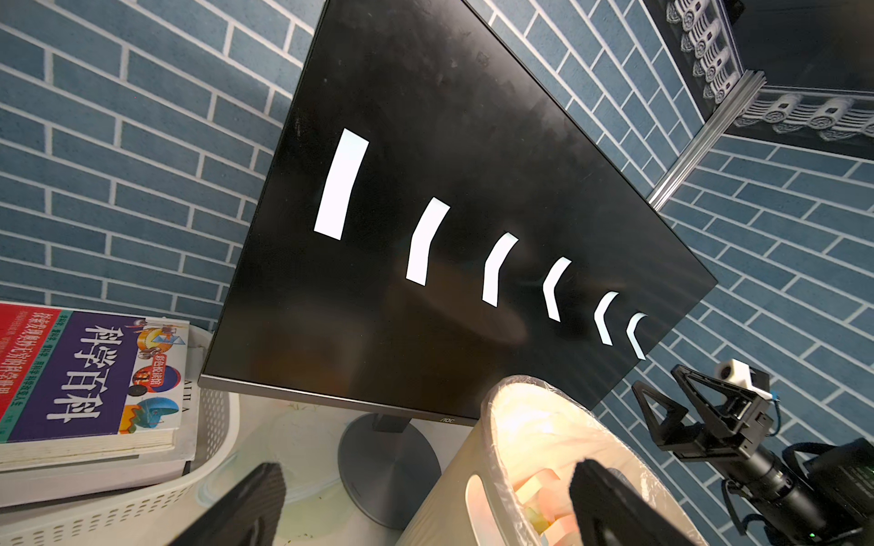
Query: So how far away from us is the white basket at (214, 426) in this picture?
1) 20.8 cm
2) 82.0 cm
3) 41.3 cm
4) 163.1 cm
Result: 3)
Query: Looking at the image, how far left or right of the fingertips is the white basket at (214, 426)?
1) left by 28.7 cm
2) right by 28.7 cm
Result: 1)
